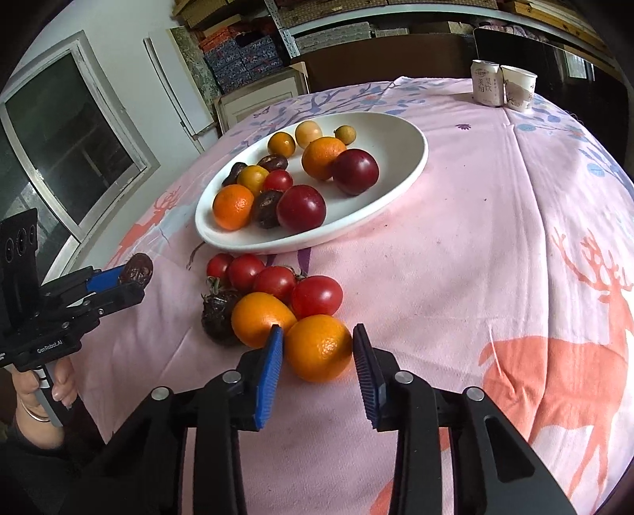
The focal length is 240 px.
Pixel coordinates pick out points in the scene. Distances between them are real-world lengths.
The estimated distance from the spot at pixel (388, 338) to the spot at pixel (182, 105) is 1.651m.
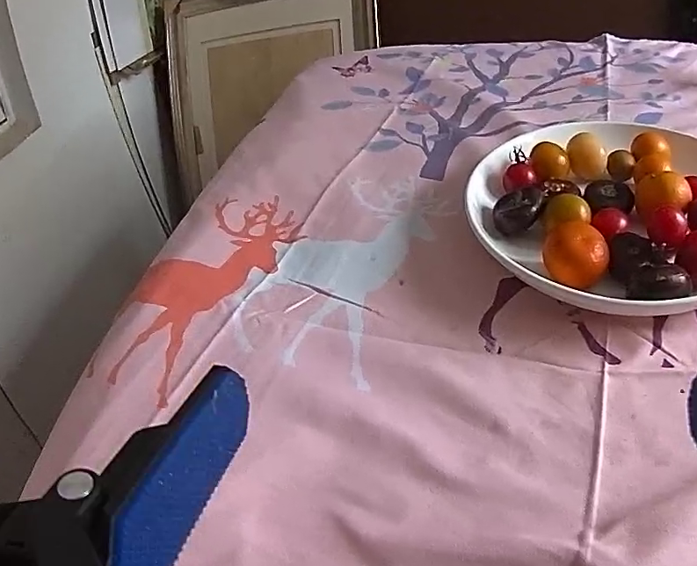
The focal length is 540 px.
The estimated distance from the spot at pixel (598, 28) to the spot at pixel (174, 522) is 1.460m.
